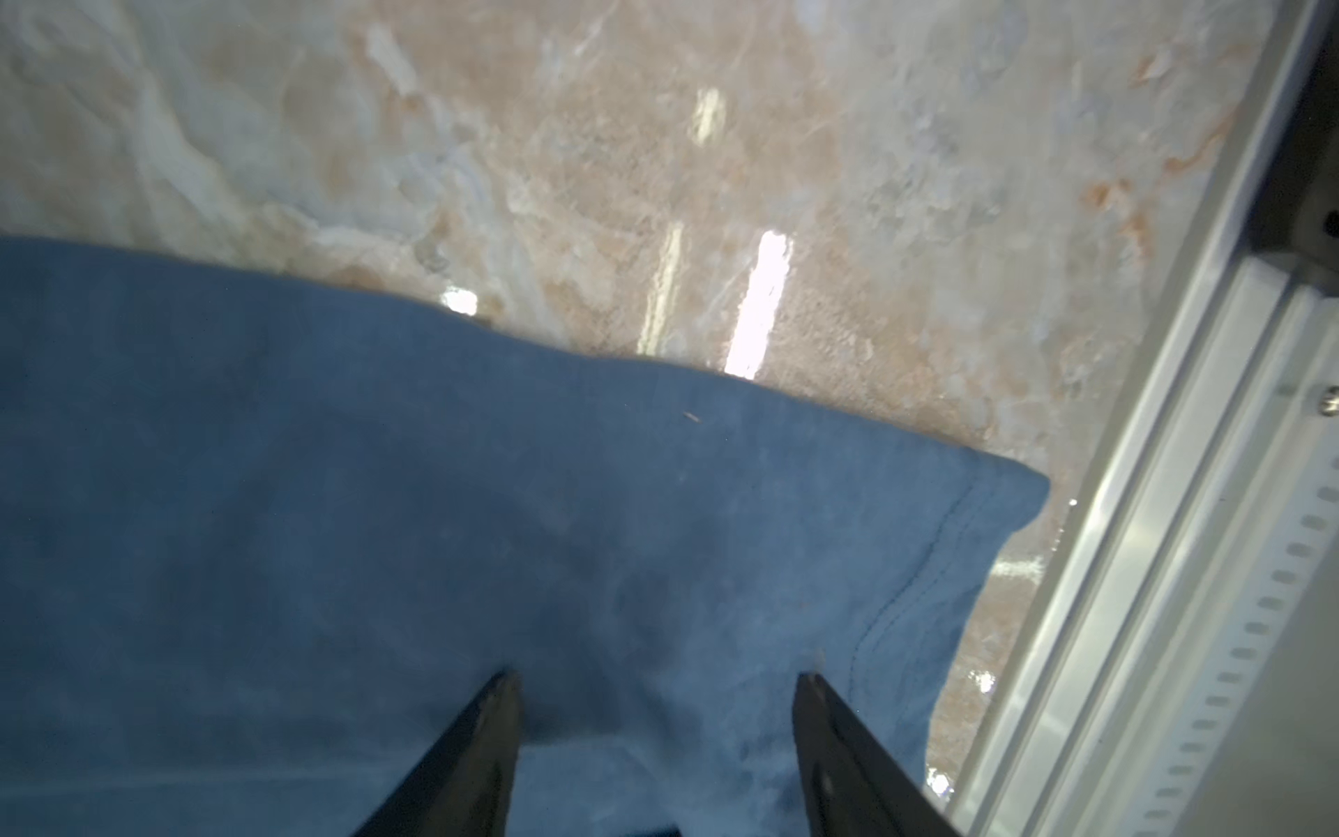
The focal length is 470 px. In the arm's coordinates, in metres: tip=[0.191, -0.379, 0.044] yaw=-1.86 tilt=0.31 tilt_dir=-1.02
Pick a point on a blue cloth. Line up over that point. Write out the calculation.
Blue cloth: at (337, 501)
Where the gripper would land: (638, 605)
Gap right in the image ~ -0.063 m
Gap up in the image ~ 0.034 m
Image right, in the arm's axes = (cos(yaw), sin(yaw)) = (cos(-1.86), sin(-1.86)) = (-0.285, -0.958)
Image up, in the arm's axes = (-sin(yaw), cos(yaw)) = (0.958, -0.285)
Move = gap right * image right + gap up * image up = -0.063 * (-0.285, -0.958) + 0.034 * (0.958, -0.285) = (0.051, 0.051) m
New position = tip + move = (0.191, -0.379) + (0.051, 0.051) = (0.242, -0.328) m
Distance to move = sqrt(0.051**2 + 0.051**2) = 0.072 m
Lined up before the move (within 0.02 m)? 0.072 >= 0.02, so no
